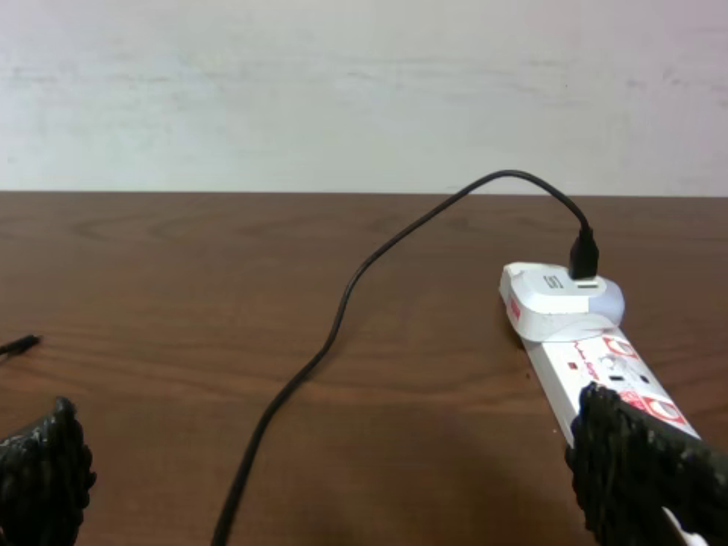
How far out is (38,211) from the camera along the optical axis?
556 millimetres

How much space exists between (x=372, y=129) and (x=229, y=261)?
0.245 m

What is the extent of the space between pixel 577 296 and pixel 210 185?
1.491ft

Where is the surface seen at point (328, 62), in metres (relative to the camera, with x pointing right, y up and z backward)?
(-0.041, 0.235, -0.547)

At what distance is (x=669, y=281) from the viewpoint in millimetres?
447

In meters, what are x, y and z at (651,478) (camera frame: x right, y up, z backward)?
(0.041, -0.030, -0.075)

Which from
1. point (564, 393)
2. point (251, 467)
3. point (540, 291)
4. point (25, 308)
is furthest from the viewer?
point (25, 308)

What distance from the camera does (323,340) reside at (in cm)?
37.2

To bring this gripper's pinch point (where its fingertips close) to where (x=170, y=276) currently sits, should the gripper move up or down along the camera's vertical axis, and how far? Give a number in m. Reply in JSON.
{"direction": "up", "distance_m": 0.031}

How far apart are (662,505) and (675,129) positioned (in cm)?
64.2

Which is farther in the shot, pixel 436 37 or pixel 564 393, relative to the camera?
pixel 436 37

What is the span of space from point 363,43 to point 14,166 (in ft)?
1.534

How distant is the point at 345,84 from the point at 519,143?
0.219 m

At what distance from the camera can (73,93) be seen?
21.57 inches

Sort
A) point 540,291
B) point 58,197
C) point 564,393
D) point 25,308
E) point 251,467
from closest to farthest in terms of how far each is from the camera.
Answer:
point 251,467
point 564,393
point 540,291
point 25,308
point 58,197

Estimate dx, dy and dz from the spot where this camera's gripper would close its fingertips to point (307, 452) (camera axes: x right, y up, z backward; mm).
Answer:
(-25, -71, -191)

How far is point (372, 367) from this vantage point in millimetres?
347

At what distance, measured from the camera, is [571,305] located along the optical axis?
0.332 m

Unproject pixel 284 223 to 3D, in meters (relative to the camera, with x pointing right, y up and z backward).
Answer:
(-0.088, 0.054, -0.536)

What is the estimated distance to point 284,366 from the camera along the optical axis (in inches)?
13.63

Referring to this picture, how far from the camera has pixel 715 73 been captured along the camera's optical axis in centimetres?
56.3

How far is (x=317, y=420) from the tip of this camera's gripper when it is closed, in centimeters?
22.0

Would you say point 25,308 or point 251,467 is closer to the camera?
point 251,467

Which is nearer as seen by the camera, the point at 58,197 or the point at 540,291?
the point at 540,291

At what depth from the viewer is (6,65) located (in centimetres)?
53.0

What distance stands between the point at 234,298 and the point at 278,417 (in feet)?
0.463

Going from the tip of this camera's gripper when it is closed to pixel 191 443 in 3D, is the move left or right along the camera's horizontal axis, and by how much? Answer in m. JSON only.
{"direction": "left", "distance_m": 0.095}
